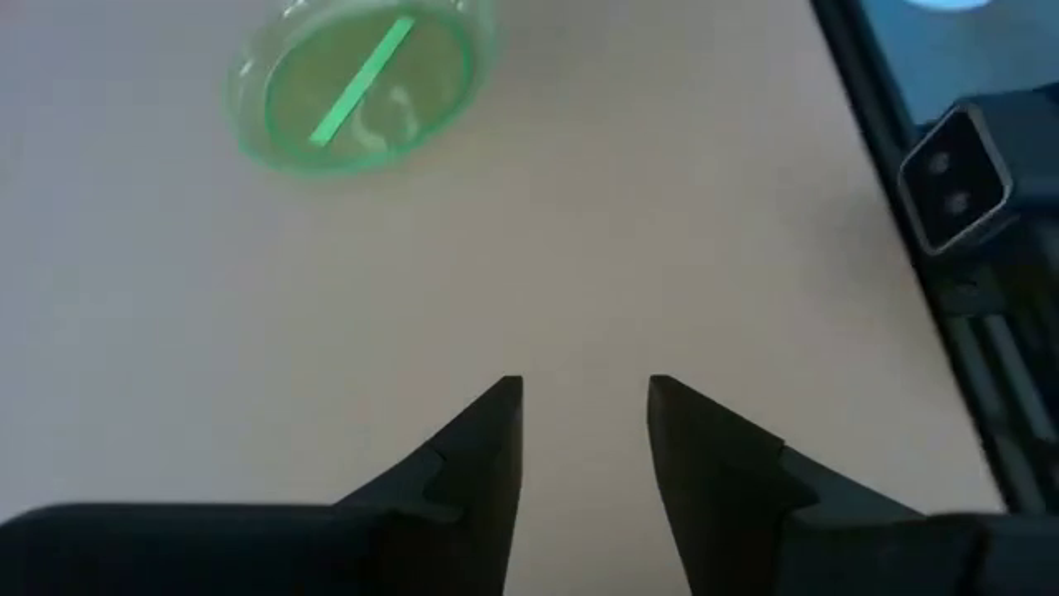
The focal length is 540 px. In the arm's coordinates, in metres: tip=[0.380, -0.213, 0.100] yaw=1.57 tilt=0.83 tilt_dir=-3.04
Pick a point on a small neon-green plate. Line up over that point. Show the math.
Small neon-green plate: at (359, 83)
Where the gripper would land: (592, 482)
Gap right in the image ~ -0.124 m
Gap up in the image ~ 0.222 m
Image right, in the arm's axes = (cos(yaw), sin(yaw)) = (cos(1.57), sin(1.57)) = (0.001, 1.000)
Image up, in the arm's axes = (-sin(yaw), cos(yaw)) = (-1.000, 0.001)
Move = gap right * image right + gap up * image up = -0.124 * (0.001, 1.000) + 0.222 * (-1.000, 0.001) = (-0.222, -0.124) m
Target = tip + move = (0.380, -0.213) + (-0.222, -0.124) = (0.158, -0.337) m
Distance to move = sqrt((-0.222)**2 + (-0.124)**2) = 0.254 m
Lined up already (within 0.02 m)? 0.254 >= 0.02, so no
